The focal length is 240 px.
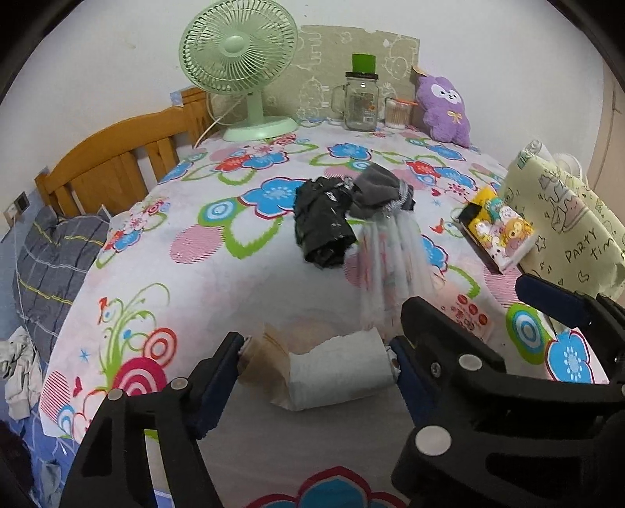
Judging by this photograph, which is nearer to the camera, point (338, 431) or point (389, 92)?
point (338, 431)

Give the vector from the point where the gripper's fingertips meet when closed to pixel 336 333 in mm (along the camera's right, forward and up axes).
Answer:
(13, 12, -2)

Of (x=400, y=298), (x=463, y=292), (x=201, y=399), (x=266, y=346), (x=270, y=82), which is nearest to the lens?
(x=201, y=399)

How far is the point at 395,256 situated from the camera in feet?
0.472

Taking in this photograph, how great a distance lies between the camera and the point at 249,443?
9.7 cm

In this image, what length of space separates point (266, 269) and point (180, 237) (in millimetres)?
106

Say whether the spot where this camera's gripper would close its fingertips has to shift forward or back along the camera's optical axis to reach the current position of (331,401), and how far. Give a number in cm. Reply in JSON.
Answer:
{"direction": "back", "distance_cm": 3.2}

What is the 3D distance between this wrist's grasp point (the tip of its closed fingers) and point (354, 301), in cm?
4.2

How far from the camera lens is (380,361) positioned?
9.5 centimetres

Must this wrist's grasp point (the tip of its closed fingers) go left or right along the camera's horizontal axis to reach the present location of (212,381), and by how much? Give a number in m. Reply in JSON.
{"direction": "left", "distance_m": 0.035}

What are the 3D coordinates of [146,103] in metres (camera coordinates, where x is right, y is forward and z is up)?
(-0.483, 0.428, 0.485)

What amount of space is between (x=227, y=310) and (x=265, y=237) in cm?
7.7

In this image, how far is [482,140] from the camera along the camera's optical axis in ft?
1.827

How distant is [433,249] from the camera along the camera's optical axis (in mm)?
193

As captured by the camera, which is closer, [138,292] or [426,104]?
[138,292]

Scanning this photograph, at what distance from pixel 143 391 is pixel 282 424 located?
0.092 metres

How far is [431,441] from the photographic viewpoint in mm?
32

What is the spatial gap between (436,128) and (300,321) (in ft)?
1.815

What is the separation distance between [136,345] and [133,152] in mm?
732

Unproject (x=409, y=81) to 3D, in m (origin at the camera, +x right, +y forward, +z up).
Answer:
(0.253, 0.455, 0.516)

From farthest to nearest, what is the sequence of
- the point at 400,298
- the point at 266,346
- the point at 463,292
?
the point at 463,292, the point at 400,298, the point at 266,346

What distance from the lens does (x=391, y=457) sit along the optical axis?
0.090m

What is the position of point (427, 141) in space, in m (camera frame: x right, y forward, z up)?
(0.250, 0.433, 0.291)

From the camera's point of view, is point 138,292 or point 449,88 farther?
point 449,88

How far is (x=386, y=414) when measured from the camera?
0.352 feet

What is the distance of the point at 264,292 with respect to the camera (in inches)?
6.47

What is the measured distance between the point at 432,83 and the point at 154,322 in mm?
709
